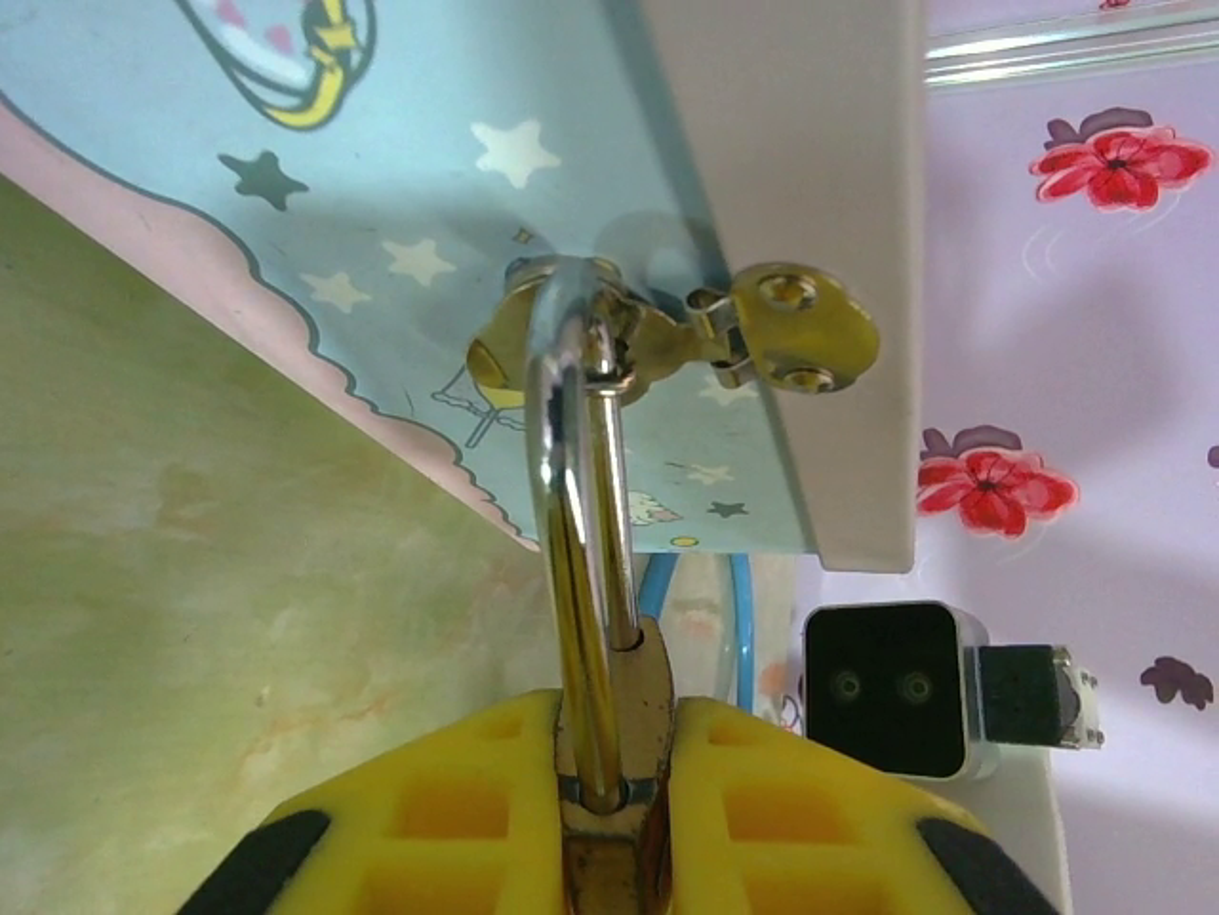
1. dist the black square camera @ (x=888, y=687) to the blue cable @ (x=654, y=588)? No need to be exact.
approx. 3 inches
